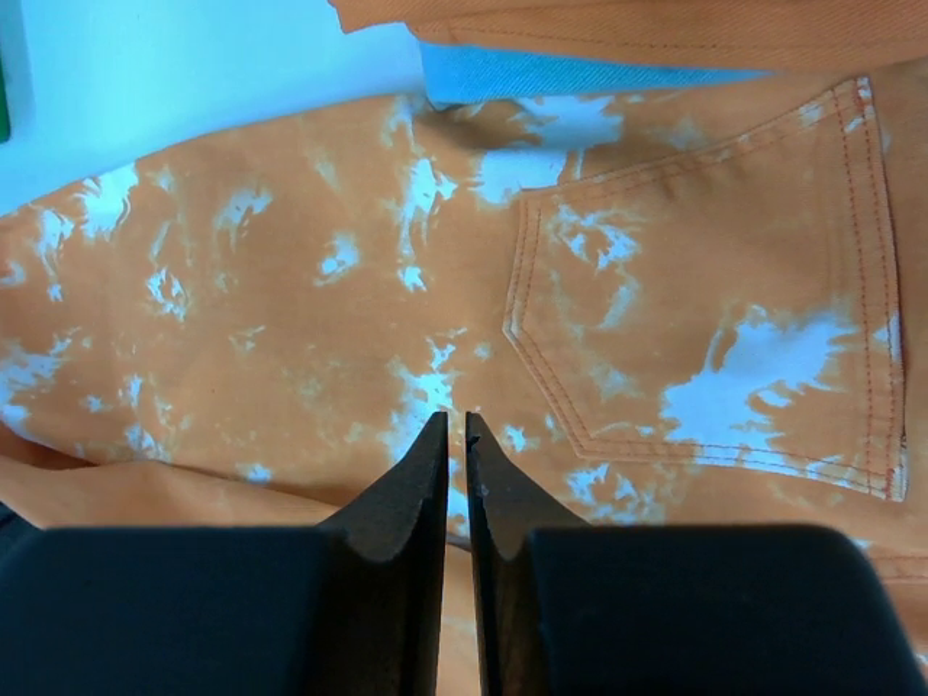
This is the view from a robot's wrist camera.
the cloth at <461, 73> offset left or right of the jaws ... 0.3cm to the right.
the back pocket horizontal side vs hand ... Right.
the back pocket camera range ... 22.5cm.
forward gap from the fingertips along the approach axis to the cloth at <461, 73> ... 13.9cm.
